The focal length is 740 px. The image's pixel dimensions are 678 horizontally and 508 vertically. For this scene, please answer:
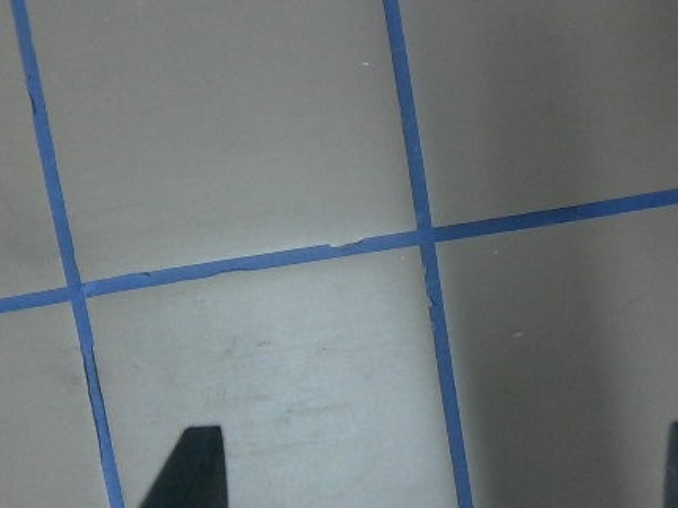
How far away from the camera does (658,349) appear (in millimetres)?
468

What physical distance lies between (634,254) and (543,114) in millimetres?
108

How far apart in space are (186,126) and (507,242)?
0.223m

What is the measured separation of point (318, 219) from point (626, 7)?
0.776 ft

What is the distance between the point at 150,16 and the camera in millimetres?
486

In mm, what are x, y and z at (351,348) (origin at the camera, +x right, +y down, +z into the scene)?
(9, 63, 493)

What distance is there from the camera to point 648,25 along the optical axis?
449 millimetres

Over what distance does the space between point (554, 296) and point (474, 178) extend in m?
0.094

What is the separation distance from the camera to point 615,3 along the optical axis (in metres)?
0.450

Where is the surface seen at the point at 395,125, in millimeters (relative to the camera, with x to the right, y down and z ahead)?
(37, -83, 474)

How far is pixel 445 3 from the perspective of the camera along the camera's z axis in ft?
1.519

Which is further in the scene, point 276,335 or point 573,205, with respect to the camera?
point 276,335

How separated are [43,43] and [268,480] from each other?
0.327 m

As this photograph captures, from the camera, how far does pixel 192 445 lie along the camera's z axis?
0.446 feet

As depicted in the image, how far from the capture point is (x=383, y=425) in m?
0.496

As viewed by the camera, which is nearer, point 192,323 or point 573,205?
point 573,205

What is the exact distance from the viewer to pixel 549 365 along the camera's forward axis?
1.569 feet

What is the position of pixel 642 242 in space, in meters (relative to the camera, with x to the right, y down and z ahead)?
(0.196, -0.007, 0.463)

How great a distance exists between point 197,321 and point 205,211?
75 mm

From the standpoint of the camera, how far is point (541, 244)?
47.1 centimetres
